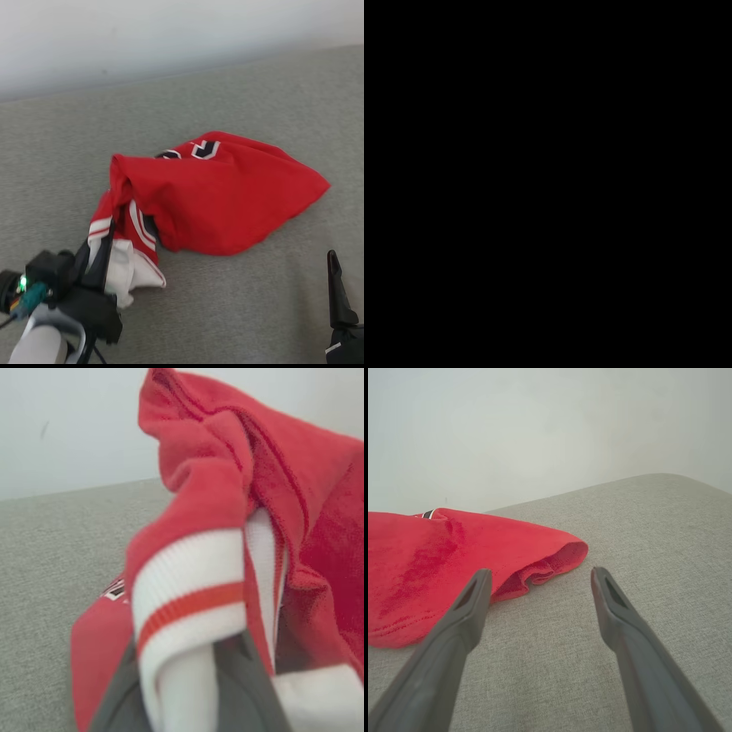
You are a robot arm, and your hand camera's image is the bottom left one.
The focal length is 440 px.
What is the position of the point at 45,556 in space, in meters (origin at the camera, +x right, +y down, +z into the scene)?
(-0.082, 0.004, 0.263)

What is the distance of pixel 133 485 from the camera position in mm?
376

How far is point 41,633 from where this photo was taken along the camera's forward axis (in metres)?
0.207

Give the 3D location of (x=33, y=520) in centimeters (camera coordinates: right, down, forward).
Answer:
(-10.2, -2.0, 30.2)

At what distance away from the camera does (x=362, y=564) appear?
0.161 m

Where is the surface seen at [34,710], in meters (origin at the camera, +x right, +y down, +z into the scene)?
(-0.060, 0.065, 0.171)

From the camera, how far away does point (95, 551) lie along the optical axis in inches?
10.82

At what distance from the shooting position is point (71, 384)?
487mm

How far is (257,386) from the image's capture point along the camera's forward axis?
23.81 inches

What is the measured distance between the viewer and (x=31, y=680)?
0.183 m

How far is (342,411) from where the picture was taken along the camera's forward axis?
2.311ft

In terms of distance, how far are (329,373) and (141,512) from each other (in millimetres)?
471

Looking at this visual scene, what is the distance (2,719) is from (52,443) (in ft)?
1.308

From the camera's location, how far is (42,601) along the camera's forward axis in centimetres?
22.6

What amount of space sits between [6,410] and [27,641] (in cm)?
34.5
